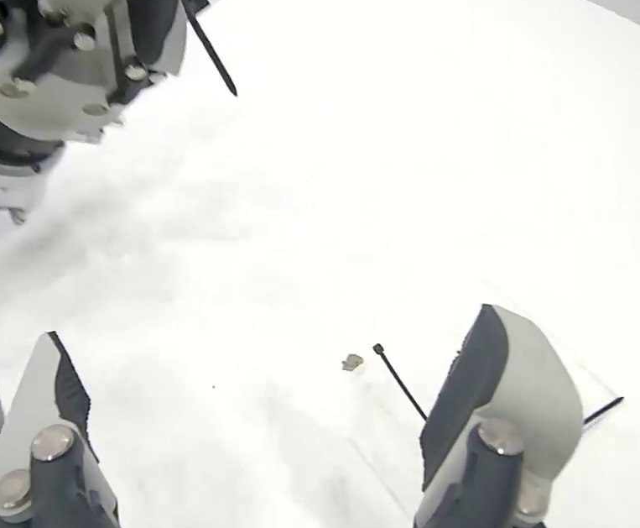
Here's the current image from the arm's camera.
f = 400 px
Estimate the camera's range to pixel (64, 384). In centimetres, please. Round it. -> Close to 9 cm.
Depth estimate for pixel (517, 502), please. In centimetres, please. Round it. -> It's about 7 cm away.
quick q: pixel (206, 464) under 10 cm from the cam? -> Nope.
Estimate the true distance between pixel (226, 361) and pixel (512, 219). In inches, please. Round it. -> The distance is about 9 in.
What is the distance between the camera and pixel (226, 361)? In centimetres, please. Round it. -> 28 cm or so.
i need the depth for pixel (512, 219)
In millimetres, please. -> Roughly 301 mm.
